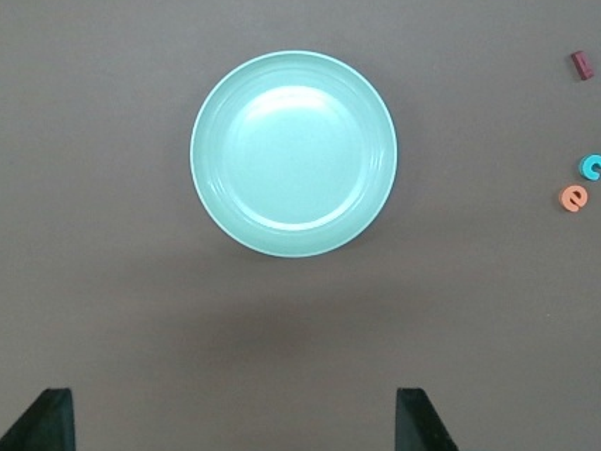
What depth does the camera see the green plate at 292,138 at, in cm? 53.6 cm
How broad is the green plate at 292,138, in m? 0.196 m
